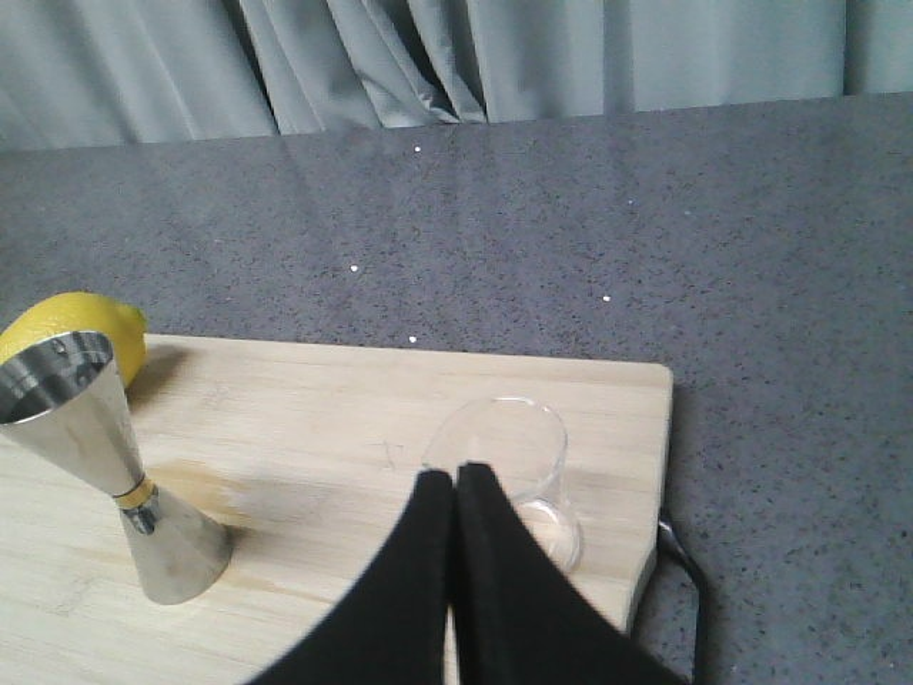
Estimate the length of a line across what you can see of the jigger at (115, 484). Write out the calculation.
Real size: about 12.3 cm
Opposite edges: (31, 347), (186, 598)
Apparent size = sqrt((186 - 31)^2 + (598 - 347)^2) = 295 px
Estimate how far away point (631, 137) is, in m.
0.581
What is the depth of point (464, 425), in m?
0.274
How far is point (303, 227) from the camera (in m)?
0.583
